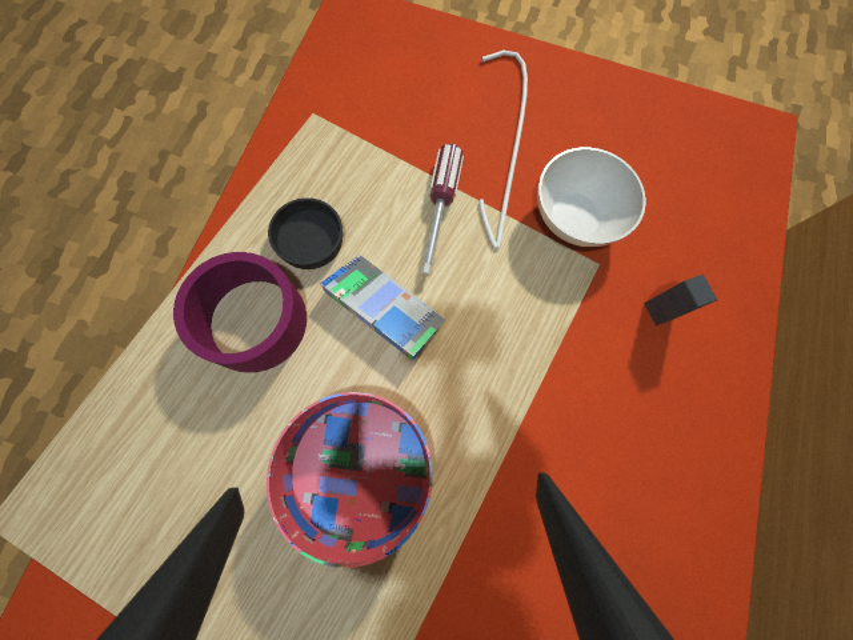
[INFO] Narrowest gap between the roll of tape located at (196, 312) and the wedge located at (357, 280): 21 mm
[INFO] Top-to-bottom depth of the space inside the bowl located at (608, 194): 38 mm
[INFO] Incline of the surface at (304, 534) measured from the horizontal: 88 deg
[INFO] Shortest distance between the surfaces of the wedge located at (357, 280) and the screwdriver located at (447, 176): 20 mm
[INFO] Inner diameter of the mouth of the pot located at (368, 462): 109 mm
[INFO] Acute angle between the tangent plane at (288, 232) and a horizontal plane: 0 deg
